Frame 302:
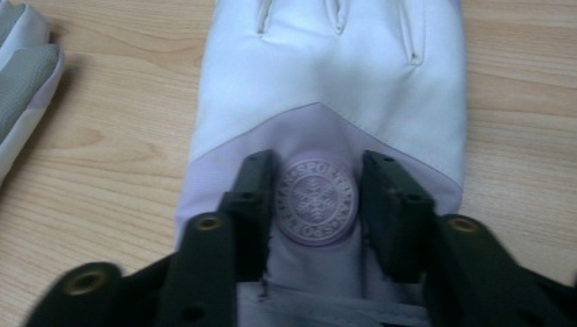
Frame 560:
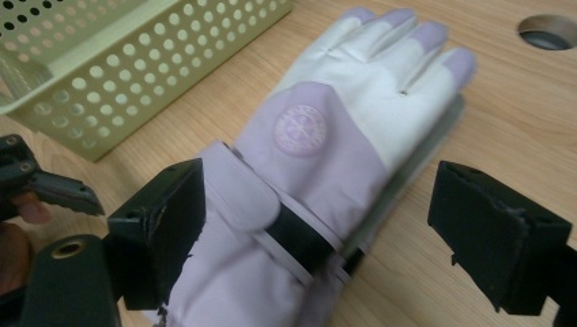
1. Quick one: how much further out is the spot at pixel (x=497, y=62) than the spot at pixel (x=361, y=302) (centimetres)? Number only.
7.8
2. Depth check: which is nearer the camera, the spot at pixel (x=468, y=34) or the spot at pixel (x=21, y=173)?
spot at pixel (x=21, y=173)
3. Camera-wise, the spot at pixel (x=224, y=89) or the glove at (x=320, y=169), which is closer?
glove at (x=320, y=169)
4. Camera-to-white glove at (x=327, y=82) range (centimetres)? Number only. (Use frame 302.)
9.4
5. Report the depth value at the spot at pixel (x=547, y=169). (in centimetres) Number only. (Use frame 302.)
11.3
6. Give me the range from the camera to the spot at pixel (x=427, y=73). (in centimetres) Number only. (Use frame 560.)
17.2
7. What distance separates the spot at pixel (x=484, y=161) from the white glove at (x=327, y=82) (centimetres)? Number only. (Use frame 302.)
7.5
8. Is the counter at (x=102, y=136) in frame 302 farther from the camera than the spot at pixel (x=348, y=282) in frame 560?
no
